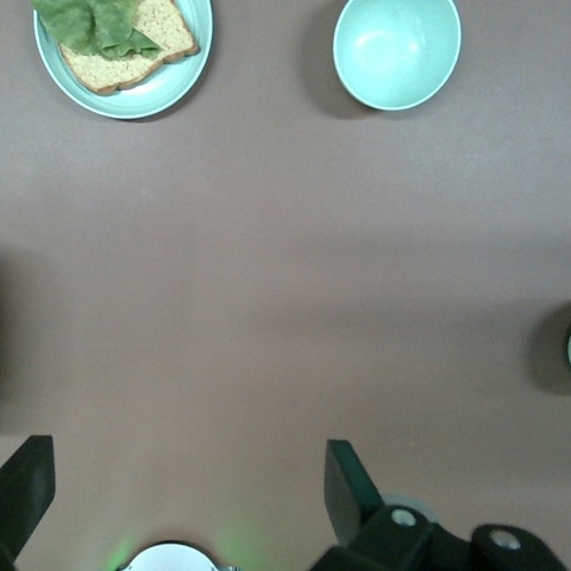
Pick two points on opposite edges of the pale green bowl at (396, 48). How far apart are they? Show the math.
Physical size ≈ 13.3 cm
Opposite edges: (333, 55), (457, 55)
Apparent size = 457 − 333 = 124 px
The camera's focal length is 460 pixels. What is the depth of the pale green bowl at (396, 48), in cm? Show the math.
Distance = focal length × physical size / apparent size = 460 × 13.3 / 124 = 49.3 cm
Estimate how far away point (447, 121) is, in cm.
55.8
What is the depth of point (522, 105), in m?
0.553
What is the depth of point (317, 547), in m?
0.699
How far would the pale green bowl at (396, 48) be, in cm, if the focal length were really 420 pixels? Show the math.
Distance = focal length × physical size / apparent size = 420 × 13.3 / 124 = 45.0 cm
